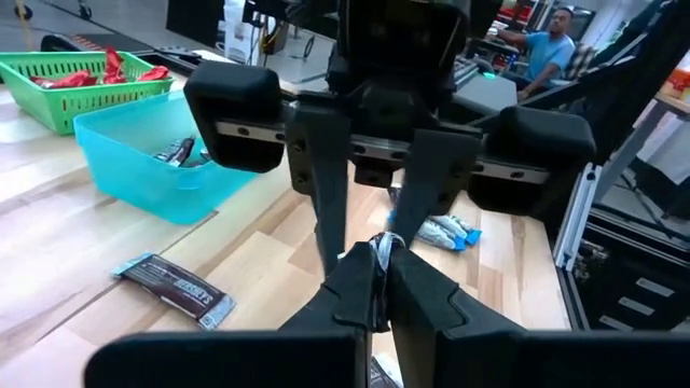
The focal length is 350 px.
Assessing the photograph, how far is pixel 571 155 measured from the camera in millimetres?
156

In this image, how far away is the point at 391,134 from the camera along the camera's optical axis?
17.3cm

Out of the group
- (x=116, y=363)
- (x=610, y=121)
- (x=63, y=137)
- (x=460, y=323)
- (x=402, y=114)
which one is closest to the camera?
(x=116, y=363)

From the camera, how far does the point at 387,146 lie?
0.174 m

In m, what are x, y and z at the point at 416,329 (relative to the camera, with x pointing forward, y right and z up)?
(0.071, 0.014, -0.027)

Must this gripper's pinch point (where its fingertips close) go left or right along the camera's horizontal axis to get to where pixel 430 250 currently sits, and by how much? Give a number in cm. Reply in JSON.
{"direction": "right", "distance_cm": 8.2}

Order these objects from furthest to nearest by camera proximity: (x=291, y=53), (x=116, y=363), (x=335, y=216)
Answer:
(x=291, y=53), (x=335, y=216), (x=116, y=363)

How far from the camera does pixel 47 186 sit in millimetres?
313

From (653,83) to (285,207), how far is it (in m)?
0.452

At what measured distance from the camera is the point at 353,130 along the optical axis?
17.4 cm

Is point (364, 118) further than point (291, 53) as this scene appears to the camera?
No

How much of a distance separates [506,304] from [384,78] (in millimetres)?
279

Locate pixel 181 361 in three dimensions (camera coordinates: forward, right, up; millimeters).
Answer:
(35, -17, -17)

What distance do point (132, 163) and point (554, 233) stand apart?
0.524 m

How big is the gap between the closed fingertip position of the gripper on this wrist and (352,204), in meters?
0.316

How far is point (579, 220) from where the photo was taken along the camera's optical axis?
445mm

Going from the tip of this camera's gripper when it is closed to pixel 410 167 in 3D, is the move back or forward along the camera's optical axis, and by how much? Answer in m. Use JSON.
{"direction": "forward", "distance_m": 0.044}

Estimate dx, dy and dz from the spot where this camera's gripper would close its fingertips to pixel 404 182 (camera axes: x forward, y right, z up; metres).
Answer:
(0.044, 0.015, 0.025)

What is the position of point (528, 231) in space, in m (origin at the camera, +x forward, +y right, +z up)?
(0.487, 0.253, -0.048)

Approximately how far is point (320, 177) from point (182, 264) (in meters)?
0.189

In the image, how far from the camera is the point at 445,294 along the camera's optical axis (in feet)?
0.233

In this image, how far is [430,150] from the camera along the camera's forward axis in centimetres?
15.2

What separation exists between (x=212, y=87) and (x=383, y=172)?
0.317ft

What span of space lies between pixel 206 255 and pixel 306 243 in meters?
0.093

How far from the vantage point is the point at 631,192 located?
131.68 inches

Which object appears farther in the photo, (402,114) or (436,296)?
(402,114)

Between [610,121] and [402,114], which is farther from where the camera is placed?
[610,121]
